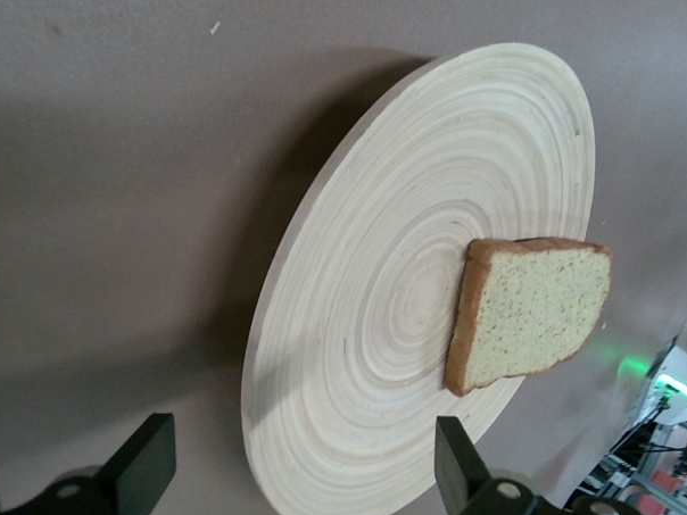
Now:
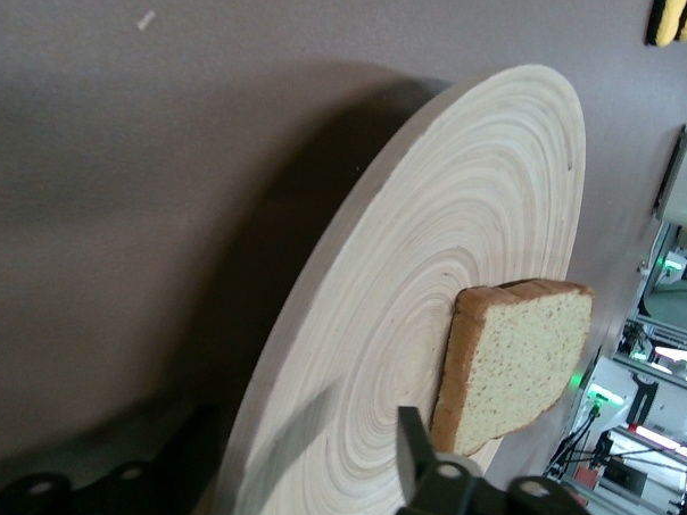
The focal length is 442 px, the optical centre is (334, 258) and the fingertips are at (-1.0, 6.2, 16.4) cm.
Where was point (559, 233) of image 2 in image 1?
[574, 195]
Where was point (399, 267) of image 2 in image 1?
[405, 208]
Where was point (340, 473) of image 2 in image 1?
[358, 374]
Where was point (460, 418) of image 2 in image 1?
[470, 351]
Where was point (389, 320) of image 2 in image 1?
[399, 252]
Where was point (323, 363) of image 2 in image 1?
[336, 272]
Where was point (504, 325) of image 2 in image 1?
[512, 272]
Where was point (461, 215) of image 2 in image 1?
[465, 171]
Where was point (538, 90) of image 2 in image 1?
[523, 63]
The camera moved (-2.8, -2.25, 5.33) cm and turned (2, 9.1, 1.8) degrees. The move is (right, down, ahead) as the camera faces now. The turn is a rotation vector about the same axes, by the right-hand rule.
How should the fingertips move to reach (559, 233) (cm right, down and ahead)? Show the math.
In image 1: (574, 195)
Lens distortion: small
With the camera's turn undone = (574, 195) rotated by (-2, -9.1, -1.8) degrees = (487, 209)
Parallax in x = 487 - 559 = -72 px
Pixels from centre = 487 - 334 = 153 px
Depth = (focal length * move right - pixels from centre * move ahead) / parallax = (442 * (-2.8) - 153 * 5.33) / (-72) = (-1237.6 - 815.49) / (-72) = -2053.09 / (-72) = 28.5 cm
Right of the camera = (x - centre x) * depth / focal length = (559 - 334) * 28.5 / 442 = 14.5 cm
Down from the camera = (y - centre y) * depth / focal length = (233 - 258) * 28.5 / 442 = -1.6 cm
From the fingertips = (right, down, depth) - fingertips = (14.5, -1.6, 28.5) - (-1.0, 6.2, 16.4) = (15.5, -7.8, 12.1) cm
Would closing now pinch that exact spot? no
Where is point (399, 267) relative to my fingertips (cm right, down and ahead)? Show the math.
In image 1: (405, 208)
Lens distortion: small
With the camera's turn undone = (405, 208) rotated by (-2, -9.1, -1.8) degrees = (333, 223)
Parallax in x = 333 - 399 = -66 px
Pixels from centre = 333 - 334 = -1 px
Depth = (focal length * move right - pixels from centre * move ahead) / parallax = (442 * (-2.8) - (-1) * 5.33) / (-66) = (-1237.6 - (-5.33)) / (-66) = -1232.27 / (-66) = 18.7 cm
Right of the camera = (x - centre x) * depth / focal length = (399 - 334) * 18.7 / 442 = 2.8 cm
Down from the camera = (y - centre y) * depth / focal length = (267 - 258) * 18.7 / 442 = 0.4 cm
From the fingertips = (right, down, depth) - fingertips = (2.8, 0.4, 18.7) - (-1.0, 6.2, 16.4) = (3.8, -5.8, 2.3) cm
Would closing now pinch that exact spot? no
